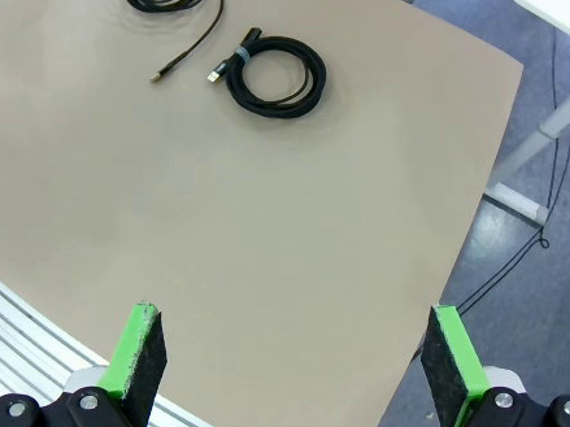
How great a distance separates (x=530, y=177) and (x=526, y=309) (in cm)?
45.2

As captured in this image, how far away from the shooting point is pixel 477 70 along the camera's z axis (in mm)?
587

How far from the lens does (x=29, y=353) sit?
24.38 inches

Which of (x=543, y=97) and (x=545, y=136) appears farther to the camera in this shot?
(x=543, y=97)

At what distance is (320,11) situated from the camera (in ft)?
1.990

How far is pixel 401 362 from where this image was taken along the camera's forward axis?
1.597 feet

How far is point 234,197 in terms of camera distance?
0.535 m

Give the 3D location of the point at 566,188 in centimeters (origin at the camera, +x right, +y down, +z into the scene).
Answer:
(99.5, -8.0, 146.6)

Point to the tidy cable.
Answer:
[277, 75]

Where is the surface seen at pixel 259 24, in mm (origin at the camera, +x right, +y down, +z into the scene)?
(-35, -254, 599)

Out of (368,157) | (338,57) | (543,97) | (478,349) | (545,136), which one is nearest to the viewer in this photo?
(368,157)

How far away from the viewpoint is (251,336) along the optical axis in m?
0.494

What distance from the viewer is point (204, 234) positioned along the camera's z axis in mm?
524

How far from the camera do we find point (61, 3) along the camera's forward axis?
24.15 inches

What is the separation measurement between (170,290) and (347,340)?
200 millimetres

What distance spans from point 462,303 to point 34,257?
1236 mm

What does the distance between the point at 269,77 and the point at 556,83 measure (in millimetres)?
1514

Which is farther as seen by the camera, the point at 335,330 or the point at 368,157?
the point at 368,157
